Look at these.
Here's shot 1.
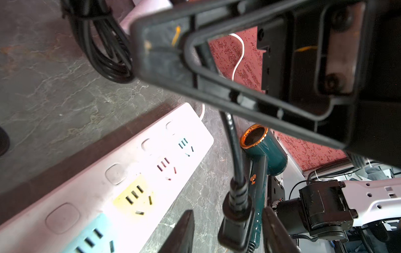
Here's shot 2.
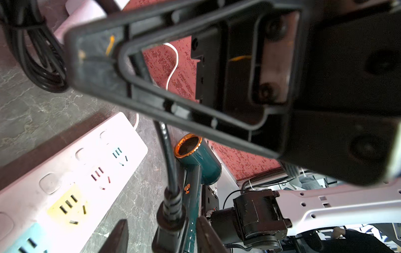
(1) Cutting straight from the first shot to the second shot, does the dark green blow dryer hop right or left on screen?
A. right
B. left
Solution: B
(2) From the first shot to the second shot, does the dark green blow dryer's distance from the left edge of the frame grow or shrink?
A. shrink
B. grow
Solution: A
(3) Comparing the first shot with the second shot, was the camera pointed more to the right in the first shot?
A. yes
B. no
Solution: B
